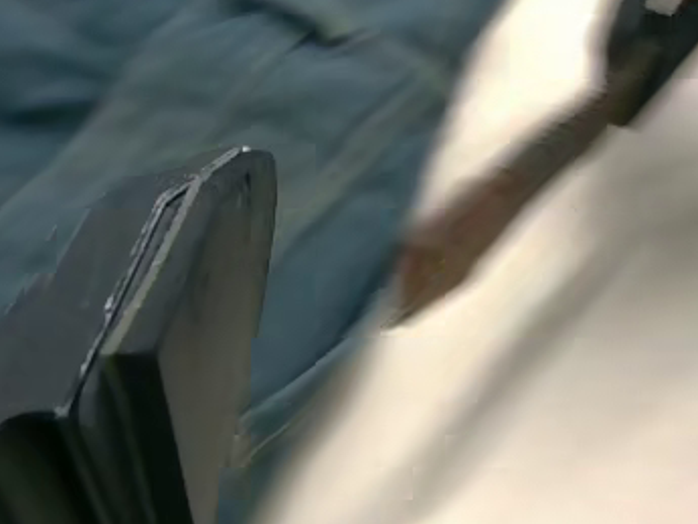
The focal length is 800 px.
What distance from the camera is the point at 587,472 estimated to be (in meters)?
0.215

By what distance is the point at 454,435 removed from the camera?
0.222 meters

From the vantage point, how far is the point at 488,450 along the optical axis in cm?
22.0

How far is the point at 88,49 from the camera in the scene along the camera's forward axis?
0.330 meters

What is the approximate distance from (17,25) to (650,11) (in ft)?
0.828

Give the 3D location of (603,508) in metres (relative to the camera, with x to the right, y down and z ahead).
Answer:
(0.066, 0.064, 0.208)

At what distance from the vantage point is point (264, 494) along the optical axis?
0.681ft

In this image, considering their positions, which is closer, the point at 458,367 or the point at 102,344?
the point at 102,344

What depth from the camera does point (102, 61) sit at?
32.5 centimetres

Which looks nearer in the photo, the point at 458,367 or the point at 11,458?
the point at 11,458

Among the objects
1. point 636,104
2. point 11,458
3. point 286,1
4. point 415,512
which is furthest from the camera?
point 286,1

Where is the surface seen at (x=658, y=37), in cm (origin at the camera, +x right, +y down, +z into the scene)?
(10.2, -7.4, 24.9)

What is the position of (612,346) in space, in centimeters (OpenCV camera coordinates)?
(8.2, 2.7, 24.5)

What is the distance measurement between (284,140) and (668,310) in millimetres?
145

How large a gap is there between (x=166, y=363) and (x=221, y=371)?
0.015 m

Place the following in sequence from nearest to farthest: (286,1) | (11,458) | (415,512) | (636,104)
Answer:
(11,458) < (415,512) < (636,104) < (286,1)

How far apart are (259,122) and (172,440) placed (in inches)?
9.44

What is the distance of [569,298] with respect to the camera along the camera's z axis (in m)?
0.258

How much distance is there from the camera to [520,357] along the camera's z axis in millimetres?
241

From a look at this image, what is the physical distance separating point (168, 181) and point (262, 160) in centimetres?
1.6

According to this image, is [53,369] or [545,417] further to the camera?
[545,417]

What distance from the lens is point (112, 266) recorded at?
6.9 centimetres

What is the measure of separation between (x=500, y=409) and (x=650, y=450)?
0.043 metres
